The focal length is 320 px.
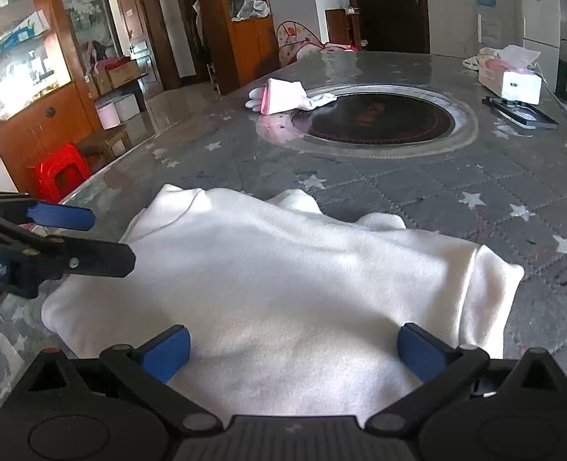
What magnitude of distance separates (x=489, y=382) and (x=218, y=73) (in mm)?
3774

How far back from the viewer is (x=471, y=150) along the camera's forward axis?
1.015 ft

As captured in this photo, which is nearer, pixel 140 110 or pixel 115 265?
pixel 115 265

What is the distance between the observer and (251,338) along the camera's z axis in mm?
149

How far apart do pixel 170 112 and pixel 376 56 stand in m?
3.19

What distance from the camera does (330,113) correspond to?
456 millimetres

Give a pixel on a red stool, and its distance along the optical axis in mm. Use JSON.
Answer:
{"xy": [61, 174], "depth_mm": 1520}

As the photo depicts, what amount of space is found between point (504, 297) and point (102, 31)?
16.514 feet

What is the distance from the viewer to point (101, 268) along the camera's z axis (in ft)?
0.50

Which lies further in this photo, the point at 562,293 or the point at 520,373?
the point at 562,293

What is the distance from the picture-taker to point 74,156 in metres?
1.55

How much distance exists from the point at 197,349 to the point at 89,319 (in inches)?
3.55

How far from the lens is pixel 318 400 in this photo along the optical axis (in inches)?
4.72

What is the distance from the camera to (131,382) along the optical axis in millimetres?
64

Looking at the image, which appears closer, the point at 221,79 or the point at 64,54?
the point at 64,54

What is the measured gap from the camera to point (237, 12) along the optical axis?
10.036 ft

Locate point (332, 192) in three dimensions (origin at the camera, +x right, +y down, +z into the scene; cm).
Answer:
(4.3, -3.4, 28.0)

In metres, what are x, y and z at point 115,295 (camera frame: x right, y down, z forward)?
(-0.112, 0.041, 0.188)
